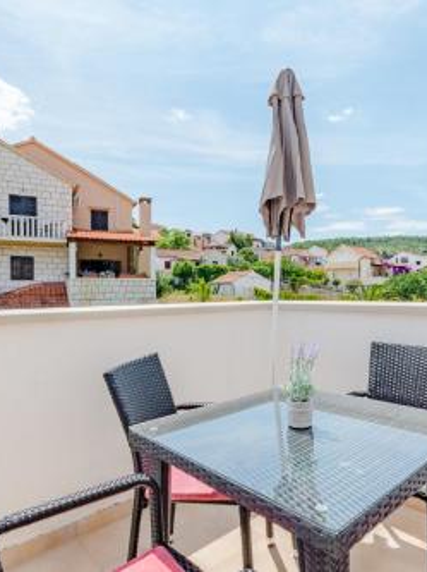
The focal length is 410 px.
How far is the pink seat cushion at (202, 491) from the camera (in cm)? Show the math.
Edge pixels: (170, 498), (231, 500)
Physical size ≈ 25.8 cm
Size in the image = √((231 - 170)² + (500 - 498)²) = 61 px
Distance from the camera = focal length · physical size / size in the image = 410 · 25.8 / 61 = 173.4 cm
